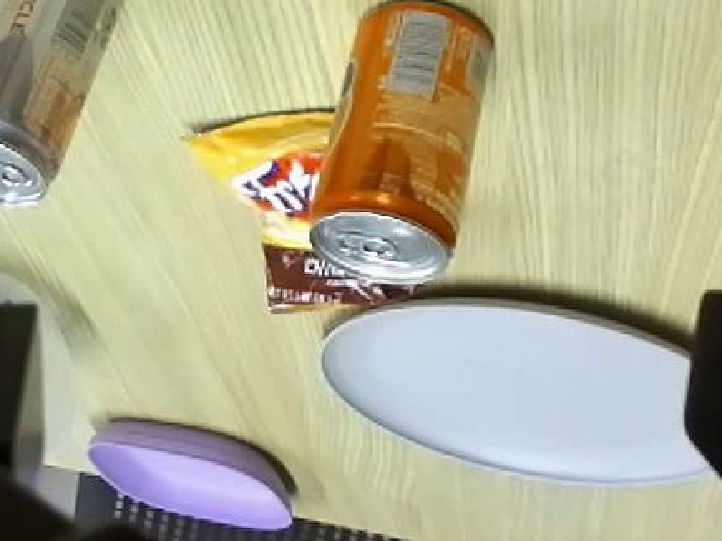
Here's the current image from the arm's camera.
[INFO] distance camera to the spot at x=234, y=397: 0.910 meters
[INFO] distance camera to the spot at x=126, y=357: 0.891 meters
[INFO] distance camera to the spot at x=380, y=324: 0.735 meters
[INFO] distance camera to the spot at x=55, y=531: 0.099 meters
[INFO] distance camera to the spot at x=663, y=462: 0.829 meters
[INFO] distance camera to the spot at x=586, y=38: 0.481 meters
